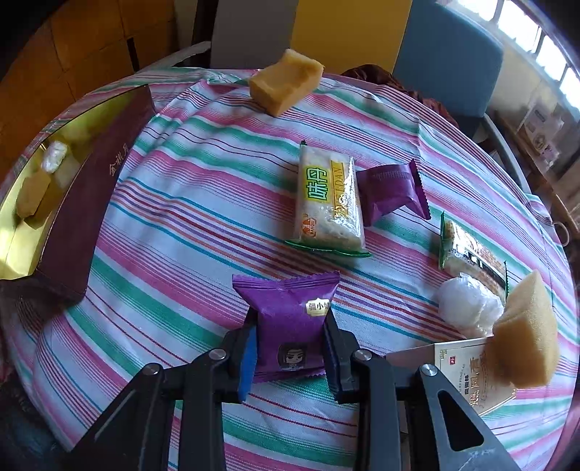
- How far off is the point at column 213, row 167 from whoever took this picture? Use inches. A rough figure will do.
- Roughly 7 inches.
- So how far away from us is the point at column 422, row 244 in this picture? Use inches. A rough figure will do.
- Approximately 7 inches.
- Do you think the point at column 280, row 233 or the point at column 462, row 365 is closer to the camera?
- That's the point at column 462, row 365.
- What distance is the point at column 142, row 146 from the camera at? Use inches. A rough figure will do.
- It's 8 inches away.
- Is the point at column 310, row 150 less than 20 inches out from the lens? Yes or no?
- yes
